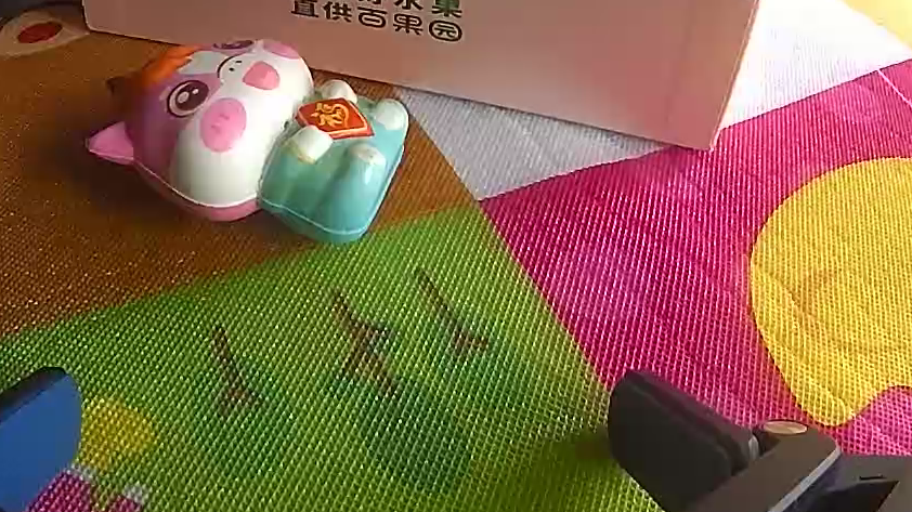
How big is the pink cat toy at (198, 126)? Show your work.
Real size: about 4.0 cm
Edge pixels: (164, 196), (242, 41)
Apparent size = sqrt((242 - 164)^2 + (196 - 41)^2) = 174 px
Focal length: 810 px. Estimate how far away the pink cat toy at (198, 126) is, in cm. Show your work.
Depth = focal length * real size / apparent size = 810 * 4.0 / 174 = 18.6 cm
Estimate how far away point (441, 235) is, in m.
0.19
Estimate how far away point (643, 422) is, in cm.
12.2
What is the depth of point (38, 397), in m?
0.12
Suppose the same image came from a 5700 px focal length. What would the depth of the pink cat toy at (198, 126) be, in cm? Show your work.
Depth = focal length * real size / apparent size = 5700 * 4.0 / 174 = 131.0 cm
